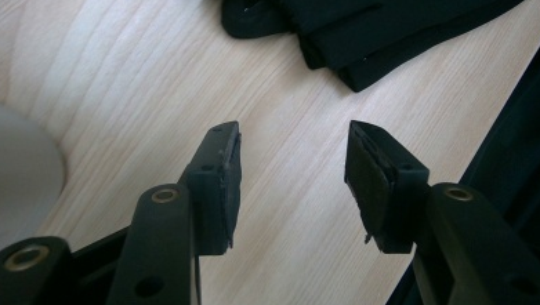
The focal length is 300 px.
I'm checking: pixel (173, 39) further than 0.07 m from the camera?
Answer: Yes.
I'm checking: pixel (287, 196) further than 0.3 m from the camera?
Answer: No.
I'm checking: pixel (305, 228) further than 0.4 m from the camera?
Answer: No.
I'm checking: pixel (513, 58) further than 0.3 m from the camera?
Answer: No.
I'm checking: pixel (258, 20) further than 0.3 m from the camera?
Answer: No.
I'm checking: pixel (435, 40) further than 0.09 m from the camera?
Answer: Yes.
